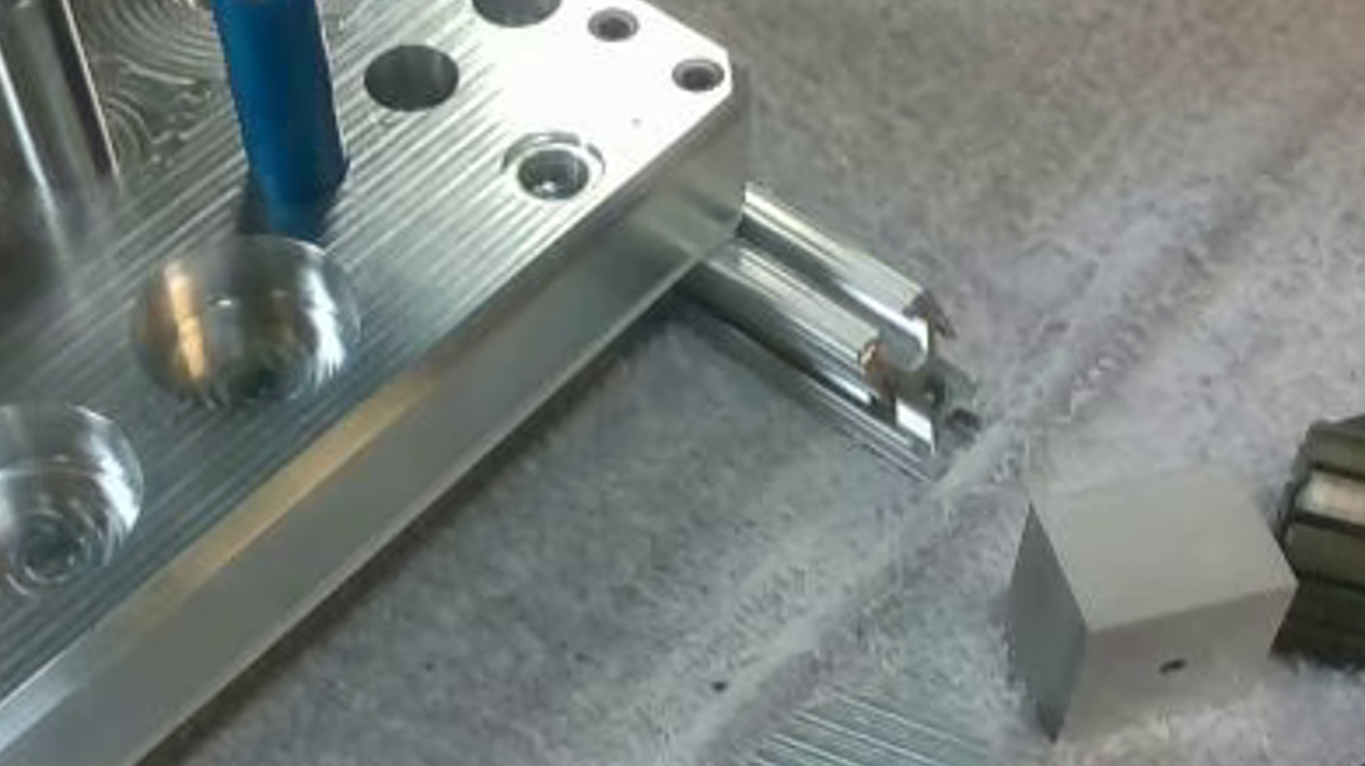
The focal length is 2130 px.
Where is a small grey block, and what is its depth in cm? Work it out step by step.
Position in the image: (1156, 585)
Endpoints: (1011, 620), (1292, 580)
Size in the image = √((1292 − 1011)² + (620 − 580)²) = 284 px
Physical size ≈ 5.1 cm
Depth = focal length × physical size / size in the image = 2130 × 5.1 / 284 = 38.2 cm
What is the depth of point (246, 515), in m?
0.351
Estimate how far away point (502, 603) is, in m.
0.404
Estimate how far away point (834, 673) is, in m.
0.396
